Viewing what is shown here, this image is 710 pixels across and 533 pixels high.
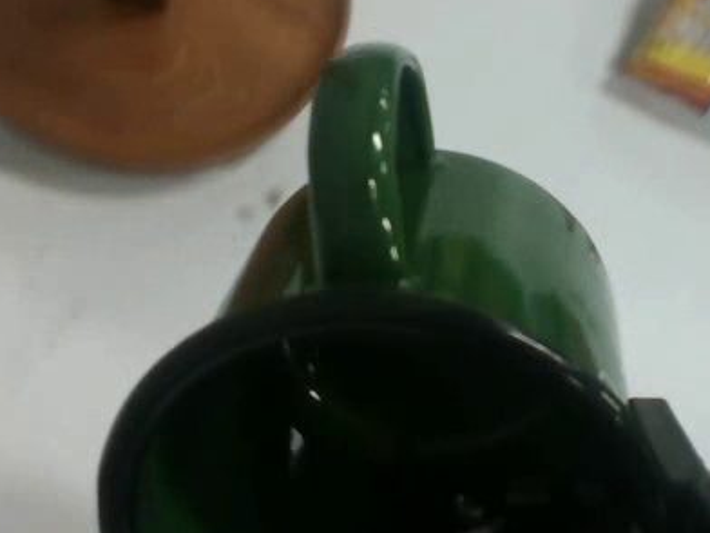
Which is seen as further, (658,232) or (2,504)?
(658,232)

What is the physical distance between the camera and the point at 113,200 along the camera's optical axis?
15.54 inches

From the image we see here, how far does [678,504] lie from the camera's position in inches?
5.47

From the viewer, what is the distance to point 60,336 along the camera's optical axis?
37.9 centimetres

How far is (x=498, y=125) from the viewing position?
1.402 ft

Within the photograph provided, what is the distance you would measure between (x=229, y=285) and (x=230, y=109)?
0.206 ft

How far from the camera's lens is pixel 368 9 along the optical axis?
1.417ft

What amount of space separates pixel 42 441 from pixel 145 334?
0.05 metres

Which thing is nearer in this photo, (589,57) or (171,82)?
(171,82)

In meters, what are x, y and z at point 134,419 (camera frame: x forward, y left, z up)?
(0.147, 0.029, -0.020)

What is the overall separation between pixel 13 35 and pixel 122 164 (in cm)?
5.7

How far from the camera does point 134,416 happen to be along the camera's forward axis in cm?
14.7

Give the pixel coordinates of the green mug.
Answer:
(471,281)

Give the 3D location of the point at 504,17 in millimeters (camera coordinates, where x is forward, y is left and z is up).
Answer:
(441, -61, 101)

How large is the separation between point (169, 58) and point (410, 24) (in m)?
0.10

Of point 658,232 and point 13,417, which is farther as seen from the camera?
point 658,232

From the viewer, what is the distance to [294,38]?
0.41 meters

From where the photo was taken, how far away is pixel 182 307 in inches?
15.29
